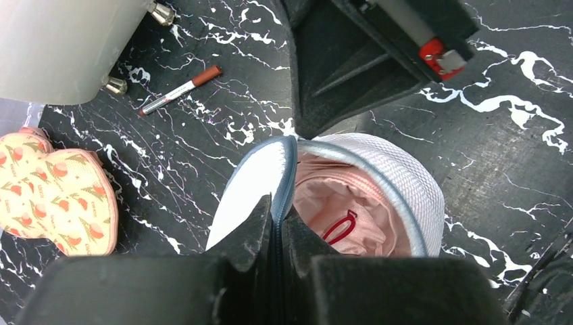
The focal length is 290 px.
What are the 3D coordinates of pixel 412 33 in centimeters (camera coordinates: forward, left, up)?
(10.2, -4.6, 4.6)

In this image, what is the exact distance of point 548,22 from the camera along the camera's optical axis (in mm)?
255

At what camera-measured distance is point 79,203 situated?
0.424 meters

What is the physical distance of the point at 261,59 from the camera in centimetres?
35.6

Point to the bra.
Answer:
(331, 203)

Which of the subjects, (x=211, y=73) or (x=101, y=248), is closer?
(x=211, y=73)

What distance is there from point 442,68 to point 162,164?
38.6cm

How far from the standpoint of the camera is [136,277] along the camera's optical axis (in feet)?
0.104

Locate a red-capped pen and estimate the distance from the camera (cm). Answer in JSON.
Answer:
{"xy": [180, 90], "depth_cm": 39.1}

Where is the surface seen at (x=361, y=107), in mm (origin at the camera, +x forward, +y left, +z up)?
(149, -41, 29)

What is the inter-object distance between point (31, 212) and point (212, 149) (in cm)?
33.5

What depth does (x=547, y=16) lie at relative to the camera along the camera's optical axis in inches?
10.03

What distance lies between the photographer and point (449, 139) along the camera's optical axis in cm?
28.5

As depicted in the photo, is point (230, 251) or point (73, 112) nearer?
point (230, 251)

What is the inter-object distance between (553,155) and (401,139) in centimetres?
12.7

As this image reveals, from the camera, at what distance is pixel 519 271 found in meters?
0.267

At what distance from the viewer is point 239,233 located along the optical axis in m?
0.094

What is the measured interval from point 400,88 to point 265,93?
24.1 centimetres

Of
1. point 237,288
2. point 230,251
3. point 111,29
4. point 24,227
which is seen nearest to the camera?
point 237,288
